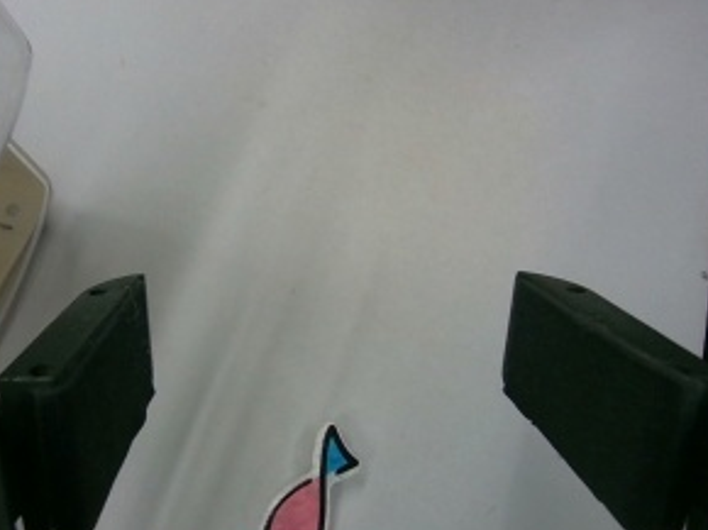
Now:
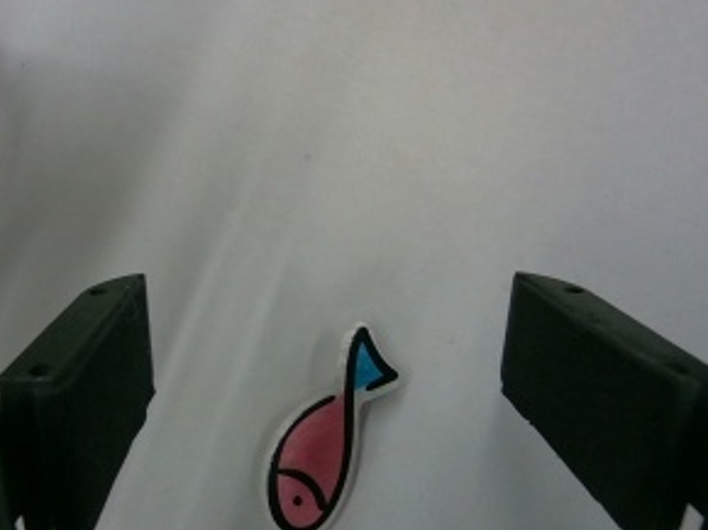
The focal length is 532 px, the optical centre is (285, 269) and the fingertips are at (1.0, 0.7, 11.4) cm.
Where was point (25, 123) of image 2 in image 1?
[77, 263]
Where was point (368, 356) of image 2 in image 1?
[336, 447]
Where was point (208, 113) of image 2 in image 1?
[218, 257]
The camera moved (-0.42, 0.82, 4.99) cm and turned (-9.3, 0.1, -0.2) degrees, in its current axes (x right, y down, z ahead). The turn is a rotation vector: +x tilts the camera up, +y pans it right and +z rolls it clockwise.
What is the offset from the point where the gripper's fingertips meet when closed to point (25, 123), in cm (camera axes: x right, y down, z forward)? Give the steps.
Same point in image 1: (77, 263)
Lens distortion: small
With the camera's turn undone = (77, 263) rotated by (9.3, -0.1, 0.2) degrees = (73, 175)
Disparity in y = 175 - 123 = 52 px
Pixels from centre = 175 - 269 = -94 px
Depth = (focal length * move down - pixels from centre * move ahead) / disparity = (532 * 0.82 - (-94) * 4.99) / 52 = (436.24 - (-469.06)) / 52 = 905.3 / 52 = 17.4 cm
Right of the camera = (x - centre x) * depth / focal length = (25 - 285) * 17.4 / 532 = -8.5 cm
Down from the camera = (y - centre y) * depth / focal length = (123 - 269) * 17.4 / 532 = -4.8 cm
From the fingertips = (right, down, depth) - fingertips = (-8.5, -4.8, 17.4) - (1.0, 0.7, 11.4) = (-9.5, -5.5, 6.0) cm
Would closing now pinch that exact spot? no
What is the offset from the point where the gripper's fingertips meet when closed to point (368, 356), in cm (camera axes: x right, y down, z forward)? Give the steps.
Same point in image 1: (336, 447)
Lens distortion: small
With the camera's turn undone = (336, 447) rotated by (9.3, -0.1, 0.2) degrees = (333, 355)
Disparity in x = 333 - 368 = -35 px
Pixels from centre = 333 - 285 = 48 px
Depth = (focal length * move right - pixels from centre * move ahead) / disparity = (532 * (-0.42) - 48 * 4.99) / (-35) = (-223.44 - 239.52) / (-35) = -462.96 / (-35) = 13.2 cm
Right of the camera = (x - centre x) * depth / focal length = (368 - 285) * 13.2 / 532 = 2.1 cm
Down from the camera = (y - centre y) * depth / focal length = (356 - 269) * 13.2 / 532 = 2.2 cm
From the fingertips = (right, down, depth) - fingertips = (2.1, 2.2, 13.2) - (1.0, 0.7, 11.4) = (1.1, 1.5, 1.8) cm
Would closing now pinch that exact spot? no
